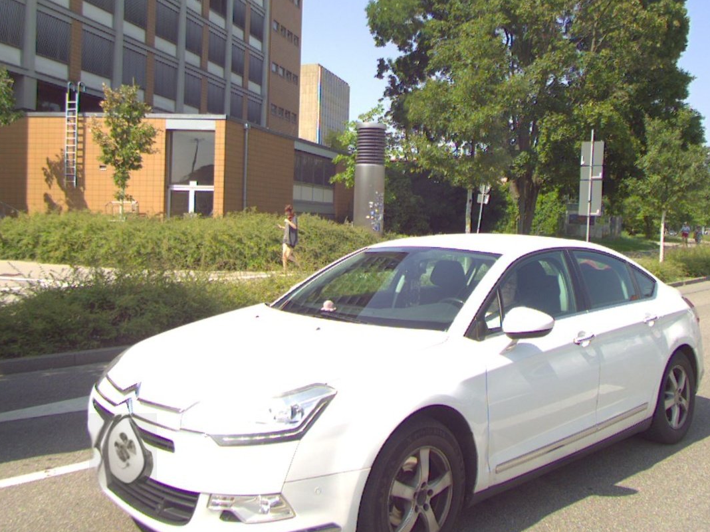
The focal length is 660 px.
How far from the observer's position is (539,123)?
110 ft

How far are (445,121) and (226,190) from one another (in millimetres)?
13686

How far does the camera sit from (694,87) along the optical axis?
3251cm

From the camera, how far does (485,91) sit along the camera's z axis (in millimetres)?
13381

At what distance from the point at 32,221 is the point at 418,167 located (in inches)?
449

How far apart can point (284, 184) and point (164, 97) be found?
16.5 m

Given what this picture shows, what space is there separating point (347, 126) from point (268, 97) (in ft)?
111

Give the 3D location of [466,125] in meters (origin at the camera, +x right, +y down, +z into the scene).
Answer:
(2.13, -2.62, 12.81)

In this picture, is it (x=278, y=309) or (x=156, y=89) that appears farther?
(x=156, y=89)

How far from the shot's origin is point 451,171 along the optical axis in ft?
44.3

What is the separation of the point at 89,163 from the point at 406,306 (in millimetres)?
23677

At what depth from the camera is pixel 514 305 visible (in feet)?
14.0

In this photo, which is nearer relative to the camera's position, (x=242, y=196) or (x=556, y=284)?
(x=556, y=284)

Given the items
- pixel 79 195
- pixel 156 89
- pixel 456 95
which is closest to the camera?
pixel 456 95

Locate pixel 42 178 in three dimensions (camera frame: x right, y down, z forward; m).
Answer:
(-12.86, -3.42, 26.13)

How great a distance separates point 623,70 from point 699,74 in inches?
185

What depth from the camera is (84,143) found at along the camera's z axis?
25704mm

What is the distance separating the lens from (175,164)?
85.6 ft

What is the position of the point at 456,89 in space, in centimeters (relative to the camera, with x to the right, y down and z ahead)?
(207, -351, 1362)

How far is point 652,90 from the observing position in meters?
33.7

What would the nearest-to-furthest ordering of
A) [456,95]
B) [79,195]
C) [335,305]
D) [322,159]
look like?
1. [335,305]
2. [456,95]
3. [79,195]
4. [322,159]

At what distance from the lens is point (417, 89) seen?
517 inches

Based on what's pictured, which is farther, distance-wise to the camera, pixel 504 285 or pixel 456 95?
pixel 456 95
